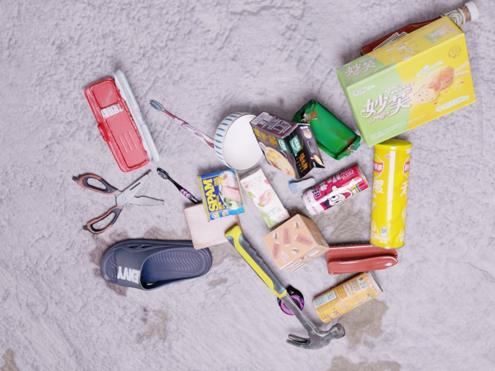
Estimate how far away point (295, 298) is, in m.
1.07
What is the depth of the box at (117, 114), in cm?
102.3
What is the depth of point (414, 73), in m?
0.85
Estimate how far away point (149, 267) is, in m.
1.06
